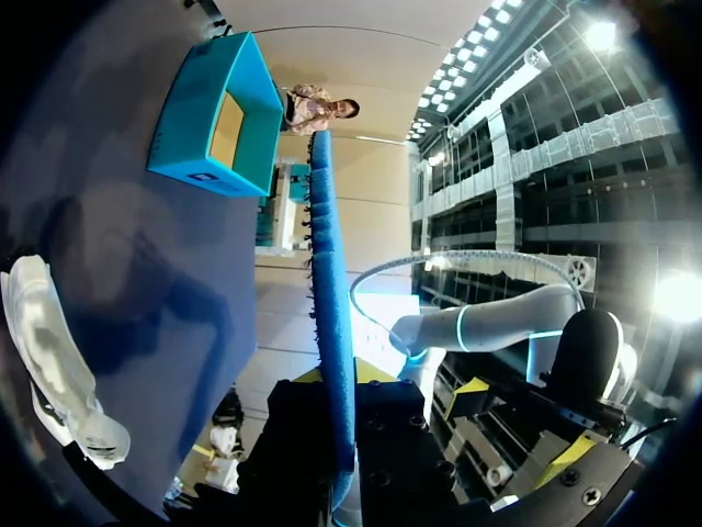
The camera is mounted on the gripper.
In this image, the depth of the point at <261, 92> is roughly 473 mm.
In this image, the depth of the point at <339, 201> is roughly 2360 mm.
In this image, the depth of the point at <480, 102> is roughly 3691 mm.
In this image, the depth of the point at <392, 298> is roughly 1864 mm.
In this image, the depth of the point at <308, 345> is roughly 2150 mm.
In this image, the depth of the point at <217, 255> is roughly 603 mm.
